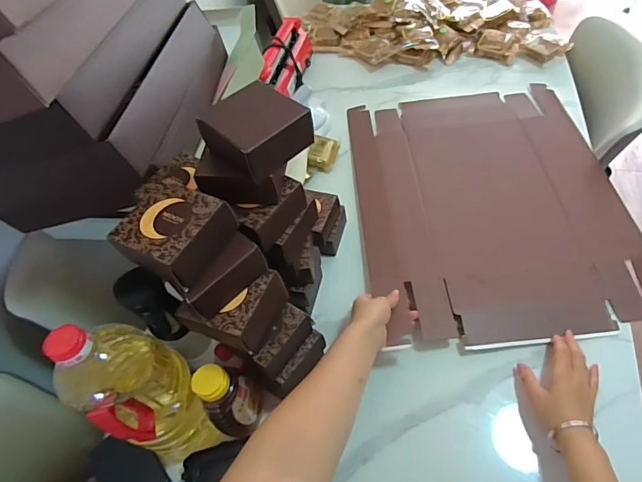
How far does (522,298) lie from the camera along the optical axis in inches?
25.22

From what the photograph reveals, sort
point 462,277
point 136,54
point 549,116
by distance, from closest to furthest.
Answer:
point 136,54, point 462,277, point 549,116

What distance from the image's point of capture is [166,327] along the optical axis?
0.512m

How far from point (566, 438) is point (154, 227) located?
0.525m

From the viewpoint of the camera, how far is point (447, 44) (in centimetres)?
106.7

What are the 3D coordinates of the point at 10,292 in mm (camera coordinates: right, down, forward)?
(-509, 86, 747)

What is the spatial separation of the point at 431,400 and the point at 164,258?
16.26 inches

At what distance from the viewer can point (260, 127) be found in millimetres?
436

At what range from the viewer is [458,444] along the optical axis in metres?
0.544

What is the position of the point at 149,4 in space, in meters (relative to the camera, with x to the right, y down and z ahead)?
(-0.253, -0.352, 0.652)

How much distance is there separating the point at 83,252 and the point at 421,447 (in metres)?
0.685

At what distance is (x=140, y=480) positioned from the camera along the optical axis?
583 mm

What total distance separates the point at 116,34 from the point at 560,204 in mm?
752

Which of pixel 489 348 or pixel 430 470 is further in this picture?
pixel 489 348

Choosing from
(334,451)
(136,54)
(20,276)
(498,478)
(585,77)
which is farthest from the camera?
(585,77)

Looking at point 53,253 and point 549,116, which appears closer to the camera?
point 53,253

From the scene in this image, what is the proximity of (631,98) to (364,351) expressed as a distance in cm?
82.8

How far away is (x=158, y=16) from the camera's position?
657 millimetres

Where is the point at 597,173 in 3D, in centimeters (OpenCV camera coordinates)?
(54.8, -13.4, 78.0)

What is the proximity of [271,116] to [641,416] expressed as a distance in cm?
60.6

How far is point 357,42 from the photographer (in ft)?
3.631

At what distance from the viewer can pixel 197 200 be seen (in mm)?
449

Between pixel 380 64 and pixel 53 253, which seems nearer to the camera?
pixel 53 253
